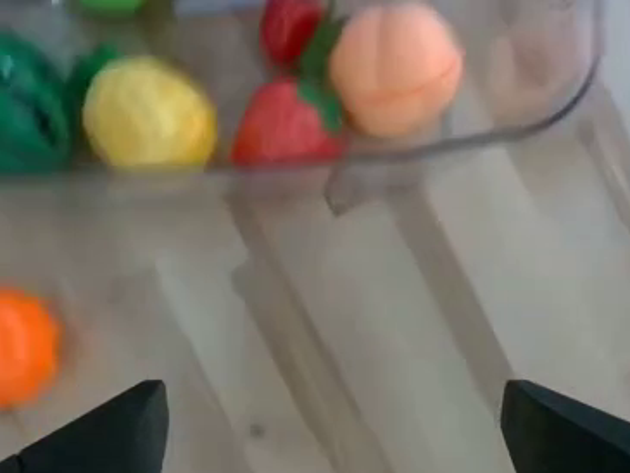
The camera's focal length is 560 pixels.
Is the yellow fruit at pixel (149, 114) lost if only the right half of the frame is kept? Answer: yes
If this photo were rotated a quarter turn clockwise, which part would the yellow fruit at pixel (149, 114) end up in, bottom or top? Answer: top
